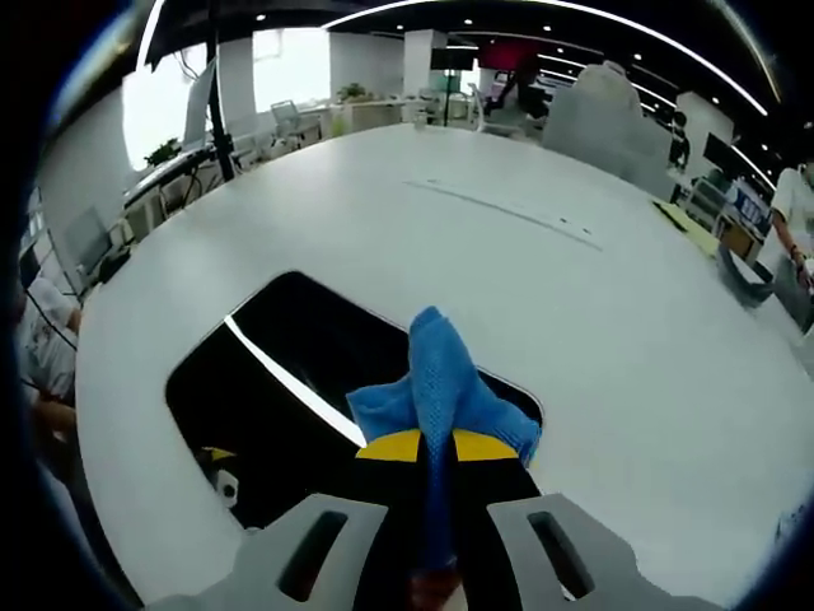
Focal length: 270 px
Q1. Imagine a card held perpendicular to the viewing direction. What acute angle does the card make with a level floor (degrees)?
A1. 44

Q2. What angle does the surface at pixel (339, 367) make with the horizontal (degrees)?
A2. 1

